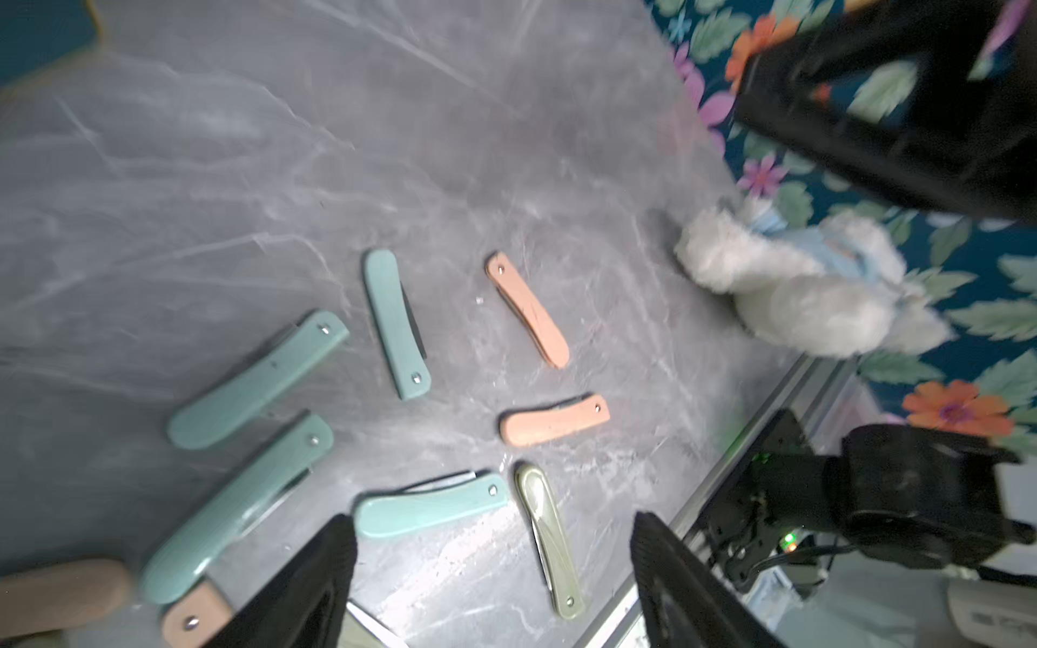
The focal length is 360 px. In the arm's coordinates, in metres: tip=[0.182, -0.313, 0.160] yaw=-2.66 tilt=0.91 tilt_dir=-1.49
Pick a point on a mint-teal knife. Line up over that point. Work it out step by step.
Mint-teal knife: at (428, 508)
Going straight down, the gripper lands at: (392, 494)
Offset right in the image ≈ 0.023 m
Offset up in the image ≈ -0.008 m
Image right, in the arm's axes = (cos(yaw), sin(yaw)) = (cos(-2.66), sin(-2.66)) = (-0.886, -0.463)
Image up, in the arm's axes = (-sin(yaw), cos(yaw)) = (0.463, -0.886)
Move = offset right × image right + offset up × image up = 0.023 × (-0.886, -0.463) + (-0.008) × (0.463, -0.886) = (-0.024, -0.004) m
Goal = tip + move = (0.182, -0.313) + (-0.024, -0.004) = (0.158, -0.317) m
Distance to move = √((-0.024)² + (-0.004)²) = 0.024 m
Already lined up (within 0.02 m)? 0.024 ≥ 0.02, so no
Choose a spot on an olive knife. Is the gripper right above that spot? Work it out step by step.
Olive knife: at (547, 538)
Going straight down, the gripper lands at: (392, 494)
Offset right in the image ≈ 0.106 m
Offset up in the image ≈ -0.030 m
Image right, in the arm's axes = (cos(yaw), sin(yaw)) = (cos(-2.66), sin(-2.66)) = (-0.886, -0.463)
Image up, in the arm's axes = (-sin(yaw), cos(yaw)) = (0.463, -0.886)
Move = offset right × image right + offset up × image up = 0.106 × (-0.886, -0.463) + (-0.030) × (0.463, -0.886) = (-0.108, -0.022) m
Goal = tip + move = (0.182, -0.313) + (-0.108, -0.022) = (0.074, -0.335) m
Distance to move = √((-0.108)² + (-0.022)²) = 0.110 m
Lined up (within 0.02 m)? 0.110 ≥ 0.02, so no
